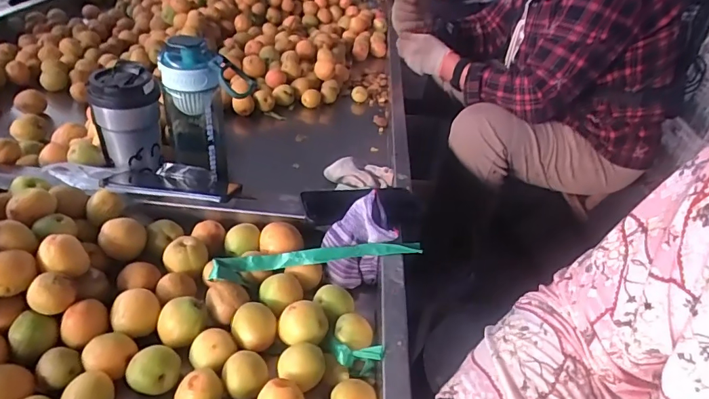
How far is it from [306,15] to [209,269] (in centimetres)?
112.6

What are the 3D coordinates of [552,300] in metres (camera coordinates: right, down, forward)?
(0.149, 0.076, 0.335)

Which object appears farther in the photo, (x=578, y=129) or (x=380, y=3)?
(x=380, y=3)

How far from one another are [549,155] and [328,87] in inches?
20.66

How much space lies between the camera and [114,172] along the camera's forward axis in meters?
0.64

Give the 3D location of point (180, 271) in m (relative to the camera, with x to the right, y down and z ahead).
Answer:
(-0.207, 0.085, 0.530)

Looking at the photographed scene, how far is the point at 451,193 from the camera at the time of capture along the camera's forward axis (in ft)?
3.56

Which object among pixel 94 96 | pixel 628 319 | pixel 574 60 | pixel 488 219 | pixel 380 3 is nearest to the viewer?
pixel 628 319

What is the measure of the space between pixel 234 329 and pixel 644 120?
96.8 cm

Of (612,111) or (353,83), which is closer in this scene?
(612,111)

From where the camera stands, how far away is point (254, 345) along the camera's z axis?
0.47 meters

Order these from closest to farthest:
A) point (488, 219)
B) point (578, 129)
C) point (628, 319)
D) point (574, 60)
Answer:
point (628, 319), point (574, 60), point (578, 129), point (488, 219)

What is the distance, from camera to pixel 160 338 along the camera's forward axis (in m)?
0.47

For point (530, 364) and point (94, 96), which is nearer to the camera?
point (530, 364)

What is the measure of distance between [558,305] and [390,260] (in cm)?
24.1

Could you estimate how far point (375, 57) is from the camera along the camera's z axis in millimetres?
1378

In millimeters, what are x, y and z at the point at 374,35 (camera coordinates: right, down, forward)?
(65, -529, 1437)

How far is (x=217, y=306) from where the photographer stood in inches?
19.24

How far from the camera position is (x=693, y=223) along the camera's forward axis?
25.0cm

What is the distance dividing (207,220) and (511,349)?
415 millimetres

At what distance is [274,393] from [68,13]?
1405 mm

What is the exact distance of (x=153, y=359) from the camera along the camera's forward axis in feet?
1.39

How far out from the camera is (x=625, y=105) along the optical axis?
0.98 meters
